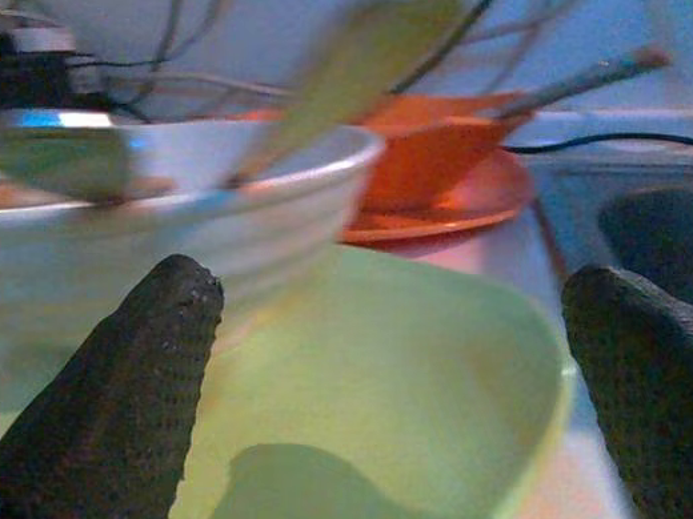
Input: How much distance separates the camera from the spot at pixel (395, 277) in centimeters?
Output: 22.1 centimeters.
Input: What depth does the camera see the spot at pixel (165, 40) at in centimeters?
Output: It's roughly 54.9 centimeters from the lens.
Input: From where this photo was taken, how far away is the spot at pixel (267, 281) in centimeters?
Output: Its depth is about 16.9 centimeters.
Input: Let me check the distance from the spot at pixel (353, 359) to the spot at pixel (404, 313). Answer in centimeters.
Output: roughly 3.1 centimeters
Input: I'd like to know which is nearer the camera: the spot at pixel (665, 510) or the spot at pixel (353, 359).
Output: The nearer one is the spot at pixel (665, 510).
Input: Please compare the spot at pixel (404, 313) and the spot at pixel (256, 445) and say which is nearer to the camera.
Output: The spot at pixel (256, 445), by the look of it.
